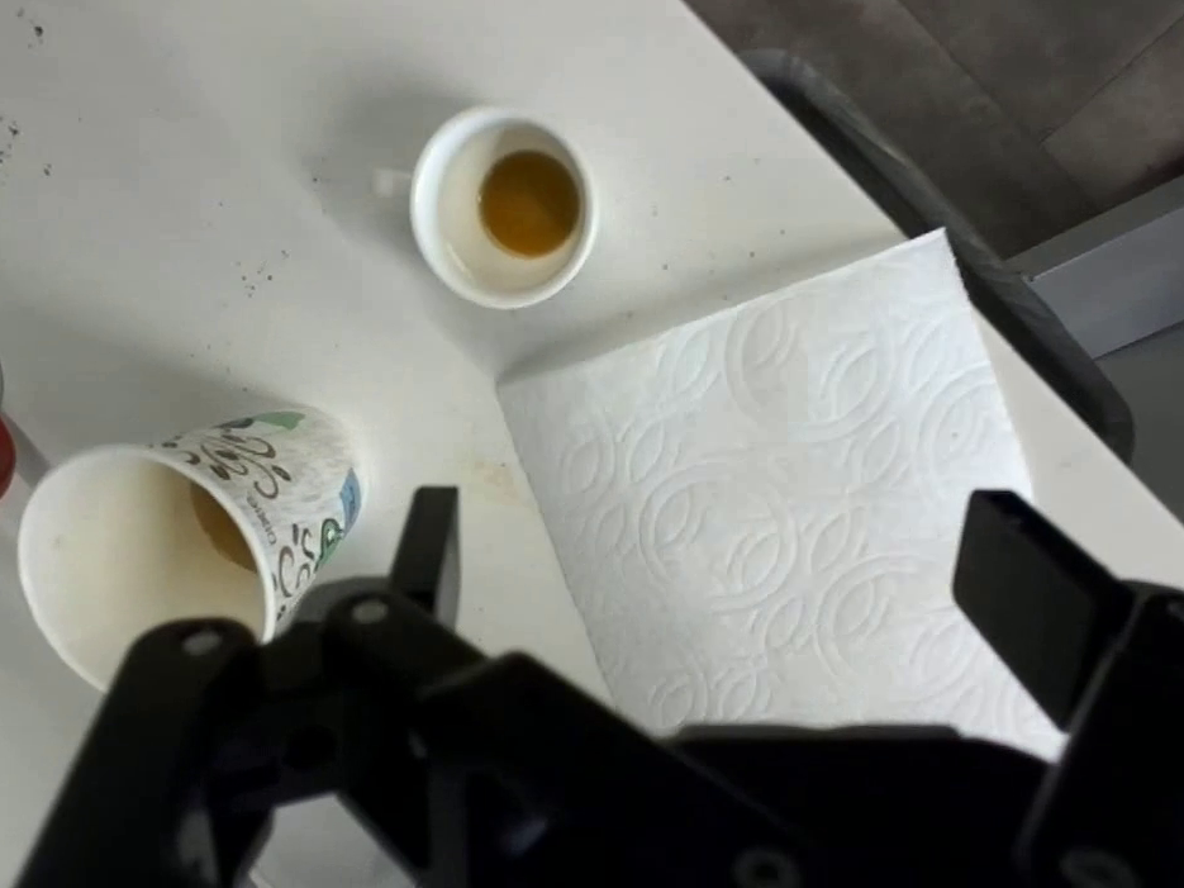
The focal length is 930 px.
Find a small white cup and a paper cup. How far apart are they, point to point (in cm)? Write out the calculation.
Small white cup: at (499, 278), depth: about 32.1 cm
Paper cup: at (184, 528), depth: about 35.9 cm
Offset across the image: about 15.3 cm
Depth offset = 35.9 - 32.1 = 3.8 cm
Distance = sqrt(offset across the image^2 + depth offset^2) = sqrt(15.3^2 + 3.8^2) = 15.8 cm
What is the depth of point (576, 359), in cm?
35.3
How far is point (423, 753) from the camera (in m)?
0.099
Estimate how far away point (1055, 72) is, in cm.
103.9
